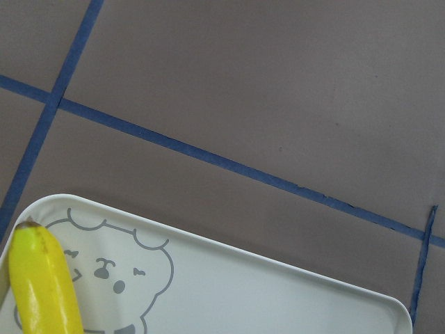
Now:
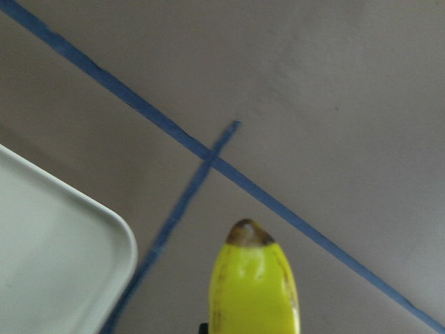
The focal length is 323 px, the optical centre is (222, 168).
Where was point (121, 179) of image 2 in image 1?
[382, 272]
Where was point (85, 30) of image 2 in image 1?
[339, 185]
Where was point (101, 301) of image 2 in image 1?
out of view
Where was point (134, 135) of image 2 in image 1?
[381, 240]
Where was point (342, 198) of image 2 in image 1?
out of view
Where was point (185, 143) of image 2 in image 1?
[410, 233]
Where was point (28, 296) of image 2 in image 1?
out of view
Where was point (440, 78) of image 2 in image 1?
out of view
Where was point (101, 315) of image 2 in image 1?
out of view
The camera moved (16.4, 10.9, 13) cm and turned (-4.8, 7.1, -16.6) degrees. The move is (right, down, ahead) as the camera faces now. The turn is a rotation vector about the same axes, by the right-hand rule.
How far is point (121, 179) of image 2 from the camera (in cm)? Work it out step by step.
Match in image 1: (382, 272)
Lens distortion: small
Without the rotation = (382, 272) rotated by (4.8, -7.1, 16.6) degrees = (302, 272)
Parallax in x = 302 - 121 = 181 px
Pixels from centre = 302 - 222 = 80 px
Depth = (focal length * move right - pixels from centre * move ahead) / parallax = (323 * 16.4 - 80 * 13) / 181 = (5297.2 - 1040) / 181 = 4257.2 / 181 = 23.5 cm
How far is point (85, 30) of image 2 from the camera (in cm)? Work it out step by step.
Match in image 1: (339, 185)
Lens distortion: small
Without the rotation = (339, 185) rotated by (4.8, -7.1, 16.6) degrees = (290, 184)
Parallax in x = 290 - 85 = 205 px
Pixels from centre = 290 - 222 = 68 px
Depth = (focal length * move right - pixels from centre * move ahead) / parallax = (323 * 16.4 - 68 * 13) / 205 = (5297.2 - 884) / 205 = 4413.2 / 205 = 21.5 cm
